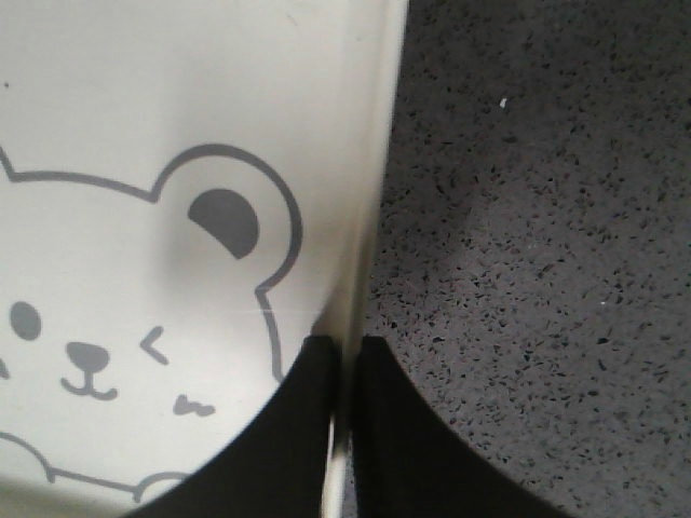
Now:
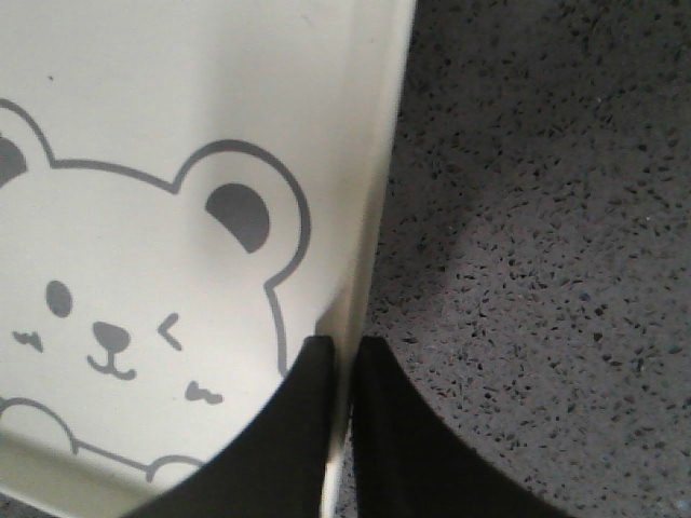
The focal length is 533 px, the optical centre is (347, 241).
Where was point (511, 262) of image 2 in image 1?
[610, 60]
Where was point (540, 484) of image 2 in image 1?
[628, 277]
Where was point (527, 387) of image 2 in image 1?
[620, 182]
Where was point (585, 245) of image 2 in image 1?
[679, 41]
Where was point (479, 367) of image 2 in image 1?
[575, 165]
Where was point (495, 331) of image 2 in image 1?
[592, 129]
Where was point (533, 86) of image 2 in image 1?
out of view
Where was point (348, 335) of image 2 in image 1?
moved
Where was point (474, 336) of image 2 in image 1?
[571, 135]
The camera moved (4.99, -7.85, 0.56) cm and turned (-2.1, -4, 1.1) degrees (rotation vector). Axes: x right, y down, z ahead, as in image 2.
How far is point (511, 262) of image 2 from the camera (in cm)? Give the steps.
Same point in image 1: (610, 60)
Lens distortion: small
Corrected for the turn = (610, 60) rotated by (2.1, 4, -1.1) degrees = (658, 25)
Disparity in y = 25 − 262 = -237 px
Pixels from centre = 25 − 241 = -216 px
Depth = (focal length × move down − pixels from centre × move ahead) ÷ disparity = (533 × (-7.85) − (-216) × 0.56) ÷ (-237) = (-4184.05 − (-120.96)) ÷ (-237) = -4063.09 ÷ (-237) = 17.1 cm
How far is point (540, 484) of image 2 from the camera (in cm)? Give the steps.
Same point in image 1: (628, 277)
Lens distortion: small
Corrected for the turn = (628, 277) rotated by (2.1, 4, -1.1) degrees = (677, 253)
Disparity in y = 253 − 484 = -231 px
Pixels from centre = 253 − 241 = 12 px
Depth = (focal length × move down − pixels from centre × move ahead) ÷ disparity = (533 × (-7.85) − 12 × 0.56) ÷ (-231) = (-4184.05 − 6.72) ÷ (-231) = -4190.77 ÷ (-231) = 18.1 cm
